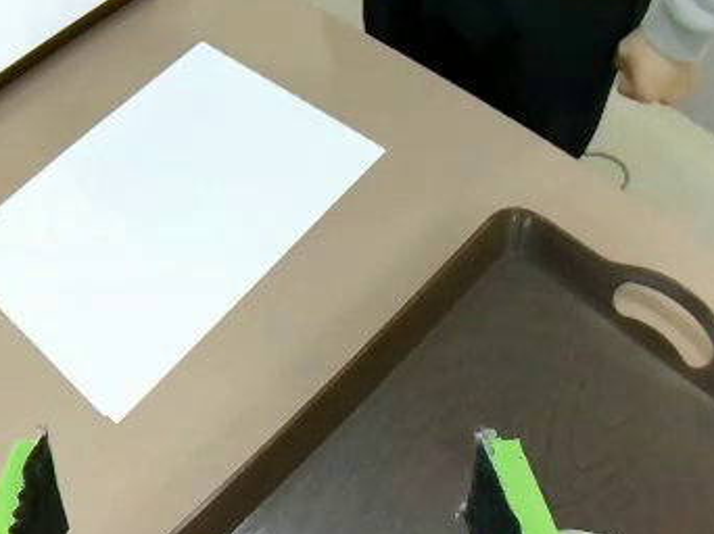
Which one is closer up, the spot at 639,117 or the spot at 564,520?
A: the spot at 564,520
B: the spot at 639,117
A

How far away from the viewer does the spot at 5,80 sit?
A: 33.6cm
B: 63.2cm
B

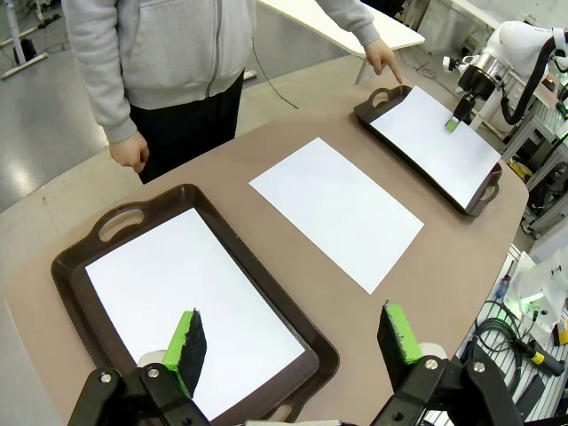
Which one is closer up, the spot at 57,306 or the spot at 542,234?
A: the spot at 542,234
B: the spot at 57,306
B

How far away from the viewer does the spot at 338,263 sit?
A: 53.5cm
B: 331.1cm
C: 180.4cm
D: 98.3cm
A

